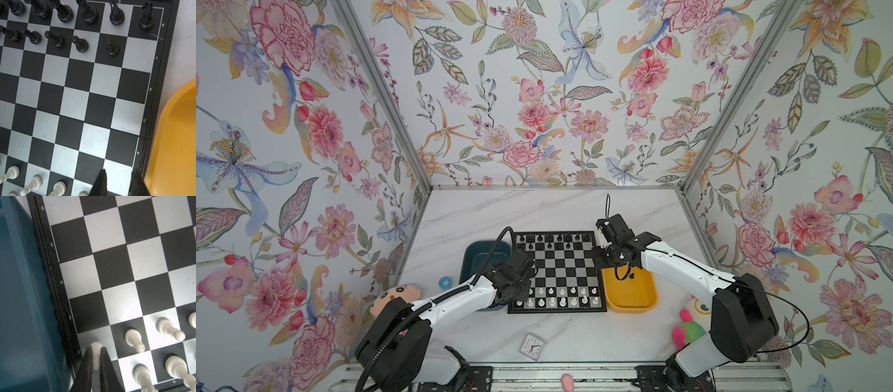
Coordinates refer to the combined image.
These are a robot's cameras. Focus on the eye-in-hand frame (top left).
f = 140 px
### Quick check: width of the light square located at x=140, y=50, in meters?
That'd be about 0.035 m.

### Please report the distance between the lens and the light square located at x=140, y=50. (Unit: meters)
The depth is 0.162 m.

